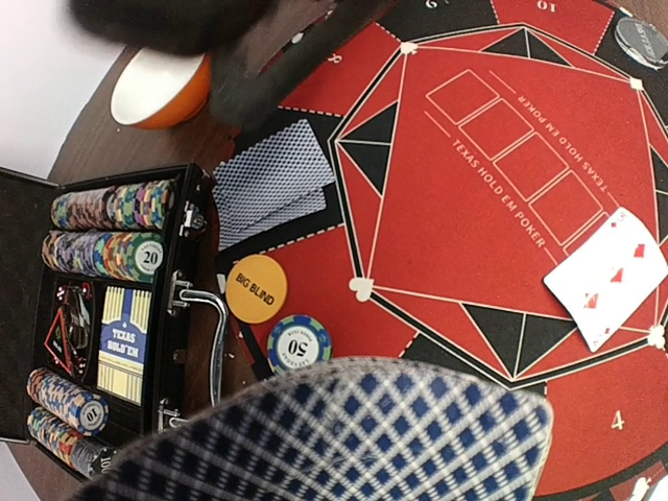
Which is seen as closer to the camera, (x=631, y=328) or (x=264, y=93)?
(x=264, y=93)

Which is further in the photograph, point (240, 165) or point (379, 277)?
point (240, 165)

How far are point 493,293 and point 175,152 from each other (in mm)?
294

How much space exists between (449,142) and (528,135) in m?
0.060

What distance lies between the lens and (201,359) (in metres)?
0.245

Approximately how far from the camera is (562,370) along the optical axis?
18.1cm

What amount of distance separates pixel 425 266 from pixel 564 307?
0.309ft

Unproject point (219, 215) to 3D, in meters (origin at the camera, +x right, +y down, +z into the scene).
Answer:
(-0.097, -0.035, 0.261)

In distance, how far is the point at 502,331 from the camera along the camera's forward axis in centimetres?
19.6

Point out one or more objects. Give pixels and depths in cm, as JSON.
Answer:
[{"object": "open black briefcase", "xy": [193, 261], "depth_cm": 25.5}, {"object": "orange cup", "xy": [157, 89], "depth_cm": 26.5}, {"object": "orange BIG BLIND disc", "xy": [256, 288], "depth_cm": 23.8}]

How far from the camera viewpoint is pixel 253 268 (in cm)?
24.2

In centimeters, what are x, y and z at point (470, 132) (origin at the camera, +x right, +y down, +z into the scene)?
(9.0, -9.1, 22.7)

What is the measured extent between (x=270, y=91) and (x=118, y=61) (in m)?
0.480

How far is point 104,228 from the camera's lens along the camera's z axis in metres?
0.262

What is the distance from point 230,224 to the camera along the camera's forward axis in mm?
256

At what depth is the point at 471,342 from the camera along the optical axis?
0.200 metres

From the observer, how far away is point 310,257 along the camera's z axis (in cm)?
23.7

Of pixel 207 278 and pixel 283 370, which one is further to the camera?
pixel 207 278
